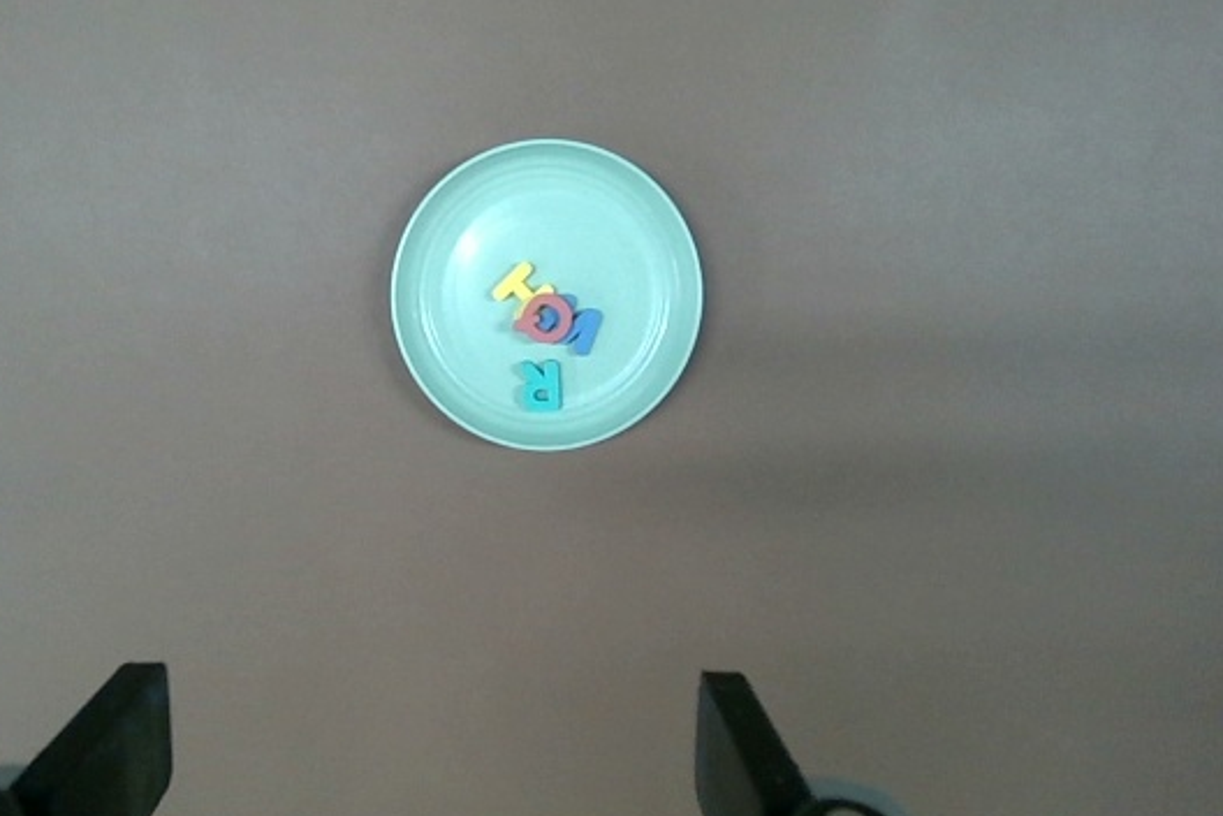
Is the width of the mint green plate above 40 cm? Reply YES or NO. NO
Tell me the distance from the viewpoint to the mint green plate. Give it in cm. Use a full sentence. Along the camera's viewing axis, the mint green plate is 58.7 cm out.
